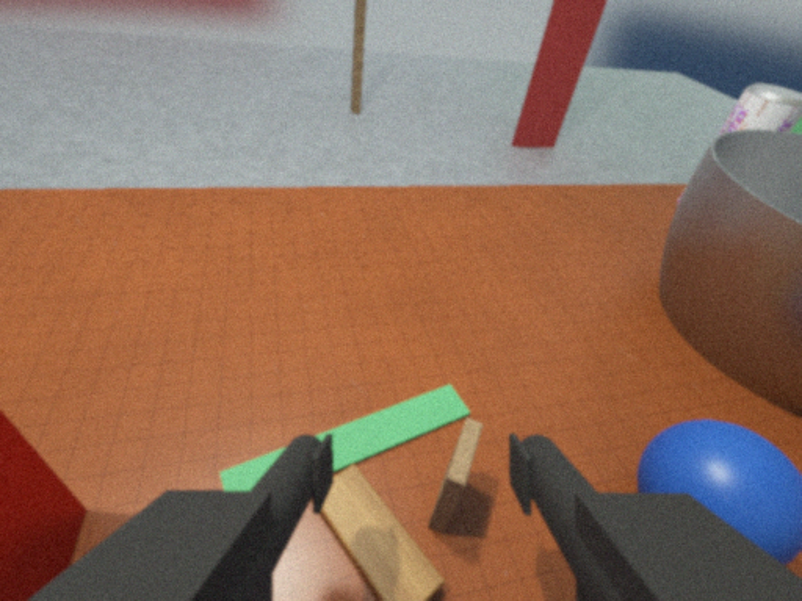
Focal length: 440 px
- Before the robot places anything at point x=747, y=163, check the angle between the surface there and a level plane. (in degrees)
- 87 degrees.
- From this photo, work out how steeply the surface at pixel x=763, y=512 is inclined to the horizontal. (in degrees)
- 39 degrees.
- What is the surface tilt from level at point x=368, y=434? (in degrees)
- 0 degrees.
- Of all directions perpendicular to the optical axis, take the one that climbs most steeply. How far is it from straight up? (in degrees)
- 42 degrees.
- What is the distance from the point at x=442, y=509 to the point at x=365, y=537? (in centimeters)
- 4cm.
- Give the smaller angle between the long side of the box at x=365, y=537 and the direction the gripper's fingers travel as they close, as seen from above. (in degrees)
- 48 degrees.
